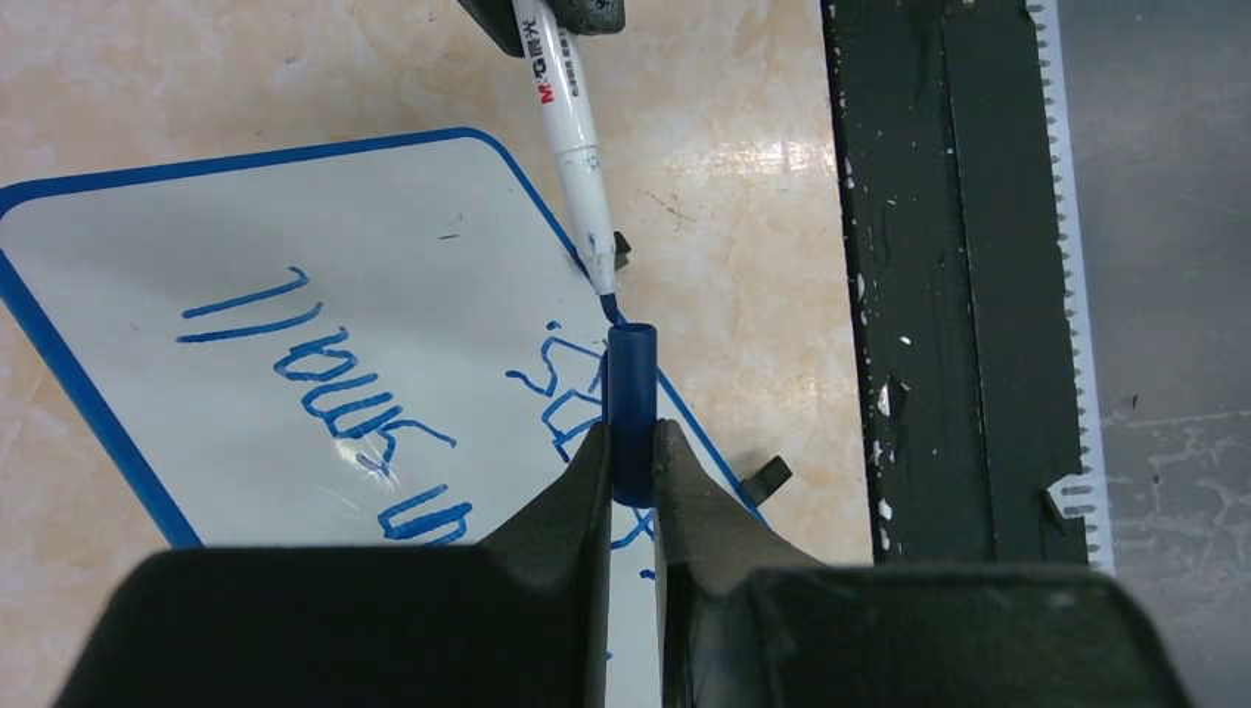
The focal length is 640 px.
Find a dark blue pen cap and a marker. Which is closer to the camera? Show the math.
Dark blue pen cap: at (632, 372), depth ≈ 13.8 cm
Marker: at (549, 44), depth ≈ 11.7 cm
Depths: 11.7 < 13.8
Answer: marker
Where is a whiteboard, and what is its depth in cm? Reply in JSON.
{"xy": [310, 317], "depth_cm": 22.3}
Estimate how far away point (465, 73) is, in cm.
35.8
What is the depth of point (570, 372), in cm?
29.1
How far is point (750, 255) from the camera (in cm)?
35.8
